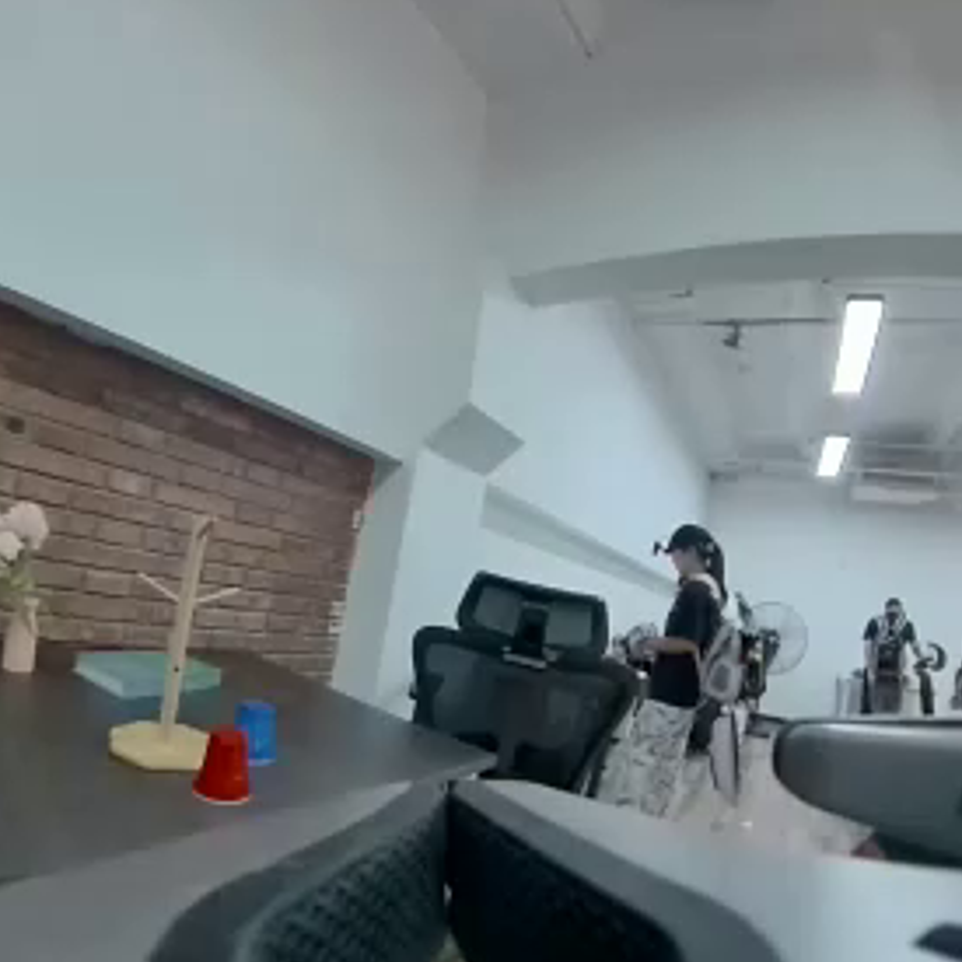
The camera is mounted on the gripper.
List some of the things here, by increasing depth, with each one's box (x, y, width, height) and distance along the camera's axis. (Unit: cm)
red cup: [192, 728, 56, 77], 57.5 cm
blue cup: [234, 700, 42, 66], 72.3 cm
flower vase: [3, 602, 35, 73], 78.6 cm
teal book: [73, 651, 147, 49], 86.1 cm
black office chair: [413, 574, 224, 220], 113.3 cm

